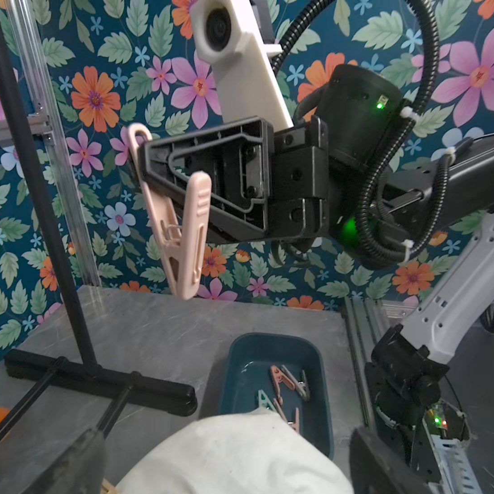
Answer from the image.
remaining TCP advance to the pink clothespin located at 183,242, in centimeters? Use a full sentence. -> Ignoring sideways offset, the pink clothespin located at 183,242 is ahead of the fingertips along the gripper's pointing direction by 6.6 cm.
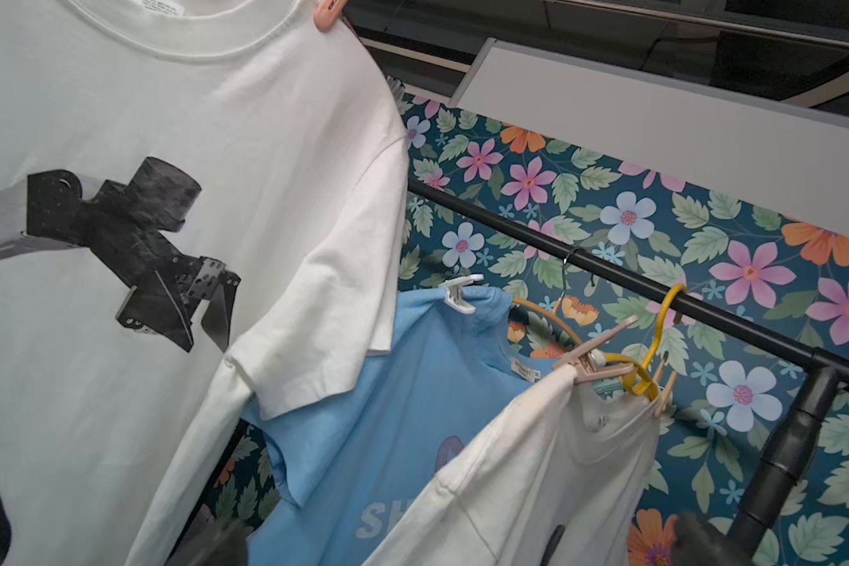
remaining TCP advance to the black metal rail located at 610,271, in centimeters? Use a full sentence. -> Ignoring sideways offset, the black metal rail located at 610,271 is ahead of the fingertips along the gripper's pointing direction by 35.1 cm.
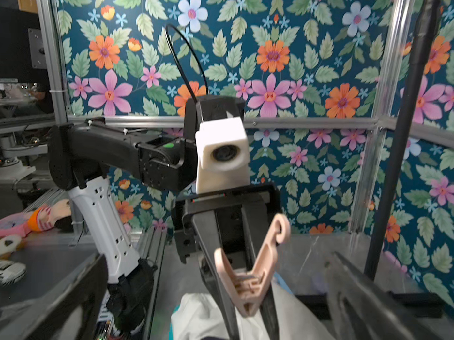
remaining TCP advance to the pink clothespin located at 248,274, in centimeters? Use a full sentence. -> Ignoring sideways offset, the pink clothespin located at 248,274 is ahead of the fingertips along the gripper's pointing direction by 2.0 cm.
